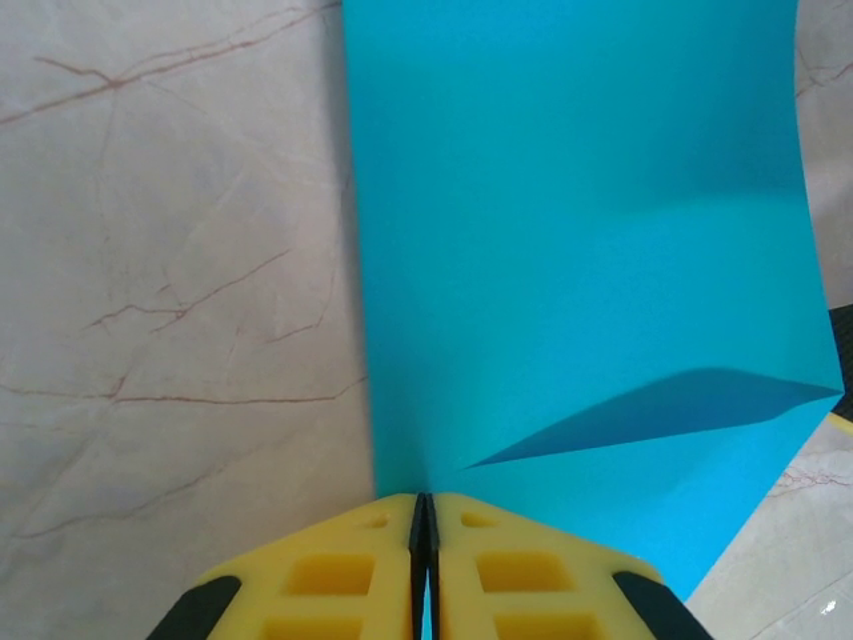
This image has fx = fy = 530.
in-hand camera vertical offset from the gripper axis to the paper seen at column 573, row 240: Up 0.044m.
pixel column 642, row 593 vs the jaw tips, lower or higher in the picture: Lower.
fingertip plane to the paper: 0.023m.
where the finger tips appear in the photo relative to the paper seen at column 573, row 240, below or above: Below.
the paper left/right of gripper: Right.
